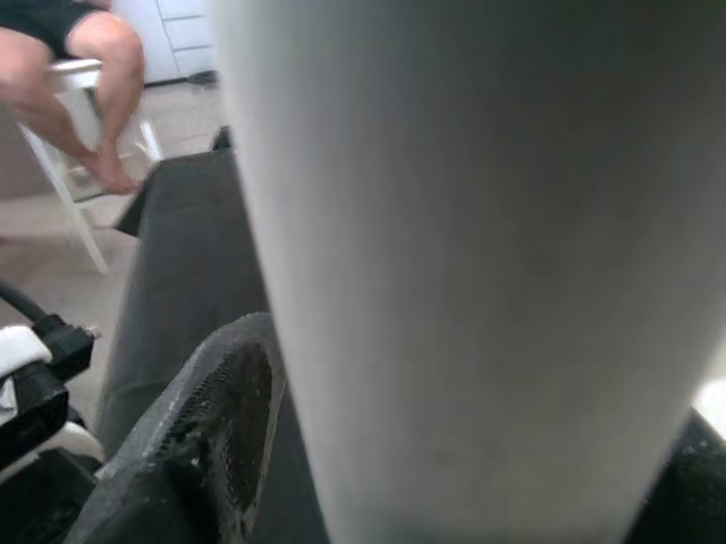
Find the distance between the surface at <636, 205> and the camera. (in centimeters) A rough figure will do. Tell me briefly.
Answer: Looking through the camera, the surface at <636, 205> is about 4 centimeters away.
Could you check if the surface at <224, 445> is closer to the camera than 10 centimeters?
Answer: yep
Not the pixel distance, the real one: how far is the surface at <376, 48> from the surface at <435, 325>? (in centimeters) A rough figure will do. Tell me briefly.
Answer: Measured point to point, the surface at <376, 48> and the surface at <435, 325> are 3 centimeters apart.
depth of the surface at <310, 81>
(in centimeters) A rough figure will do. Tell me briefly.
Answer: From the lens, the surface at <310, 81> is about 4 centimeters away.
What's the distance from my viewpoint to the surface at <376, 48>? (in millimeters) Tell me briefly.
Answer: From the viewpoint of this photo, the surface at <376, 48> is 38 millimeters away.
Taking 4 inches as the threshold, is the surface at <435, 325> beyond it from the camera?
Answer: nope
